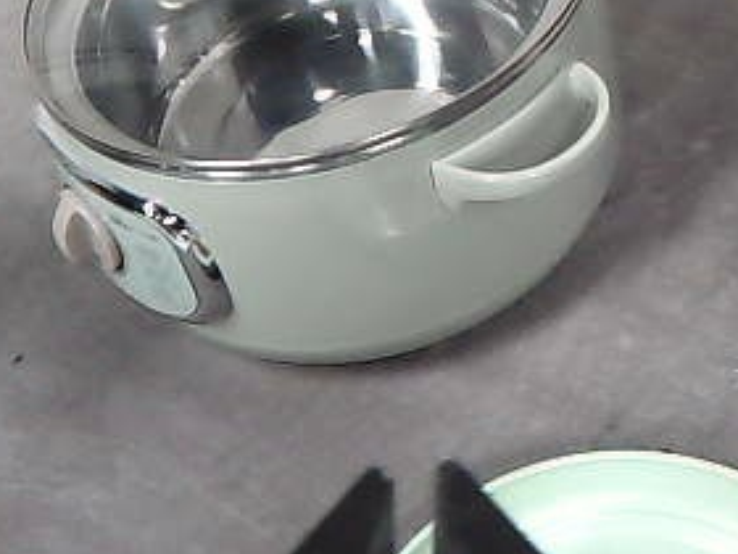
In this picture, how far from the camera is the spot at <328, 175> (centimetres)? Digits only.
41.6

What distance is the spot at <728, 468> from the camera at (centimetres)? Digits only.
42.7

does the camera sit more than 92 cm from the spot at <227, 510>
No

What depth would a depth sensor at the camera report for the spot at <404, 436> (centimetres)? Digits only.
49.4

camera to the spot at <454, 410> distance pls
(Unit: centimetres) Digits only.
49.7

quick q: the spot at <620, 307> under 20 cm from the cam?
No

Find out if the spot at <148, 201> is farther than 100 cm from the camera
No

